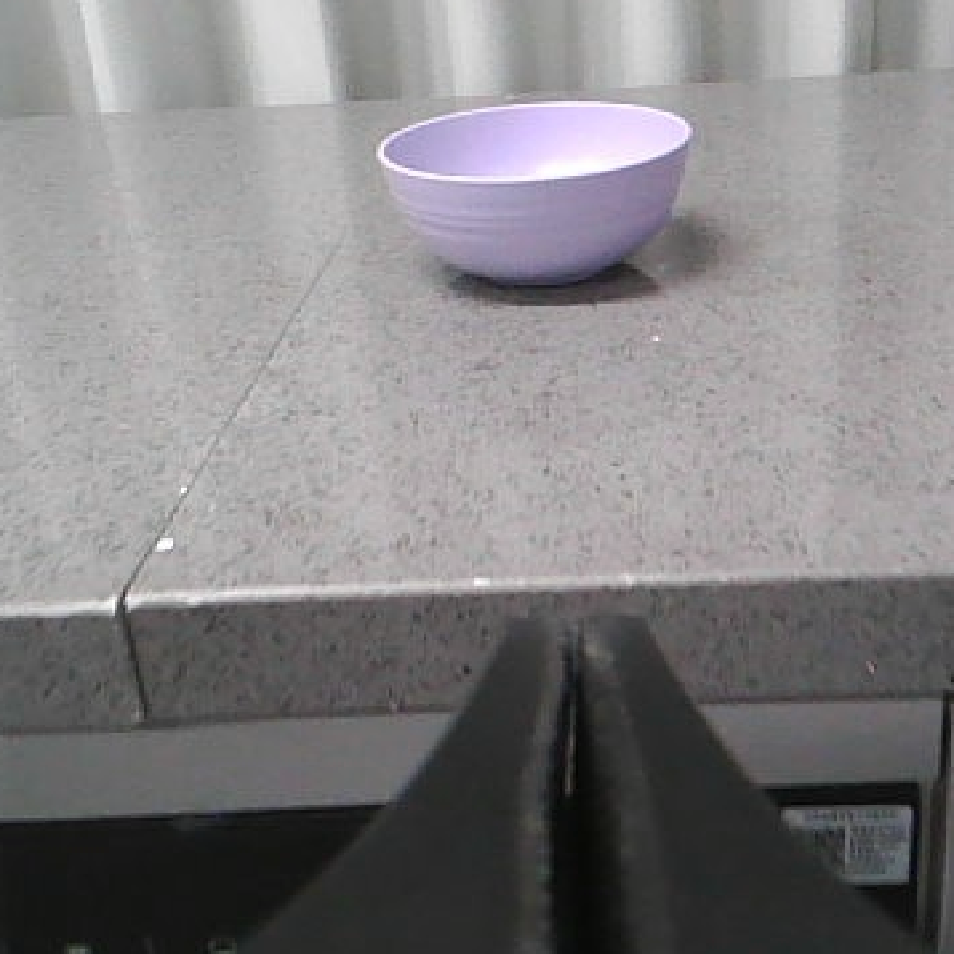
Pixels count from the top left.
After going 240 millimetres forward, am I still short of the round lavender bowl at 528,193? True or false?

True.

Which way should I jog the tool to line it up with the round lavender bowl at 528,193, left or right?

left

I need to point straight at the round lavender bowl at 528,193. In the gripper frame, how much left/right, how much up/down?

Left 14 millimetres; down 43 millimetres.

